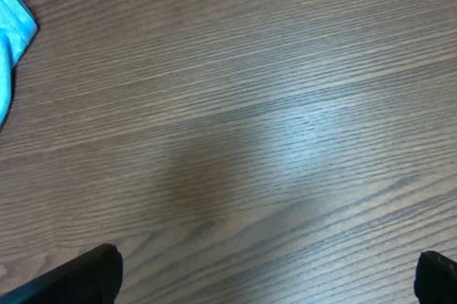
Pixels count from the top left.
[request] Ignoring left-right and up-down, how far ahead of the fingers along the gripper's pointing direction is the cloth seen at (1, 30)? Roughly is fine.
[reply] Around 20 centimetres to go.
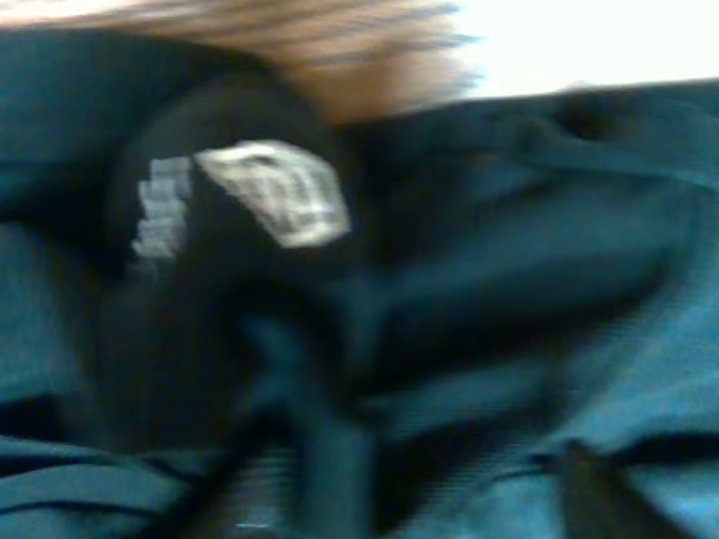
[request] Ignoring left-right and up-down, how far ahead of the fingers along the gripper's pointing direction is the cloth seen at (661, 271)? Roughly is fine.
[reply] Around 6 centimetres to go.
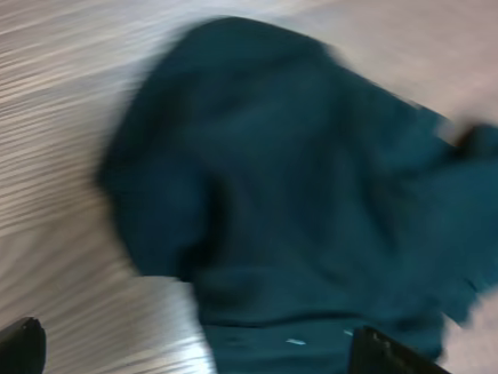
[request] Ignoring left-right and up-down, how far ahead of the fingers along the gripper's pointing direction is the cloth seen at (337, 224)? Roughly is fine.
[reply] Around 17 centimetres to go.
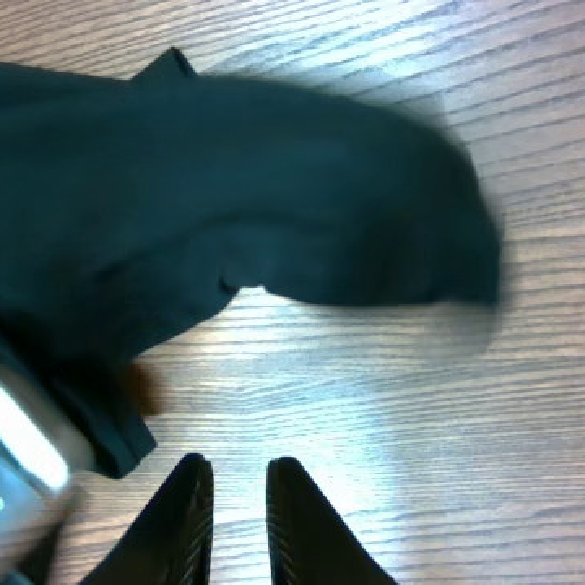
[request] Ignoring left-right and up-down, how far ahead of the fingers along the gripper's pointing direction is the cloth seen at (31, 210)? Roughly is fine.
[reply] Around 24 centimetres to go.
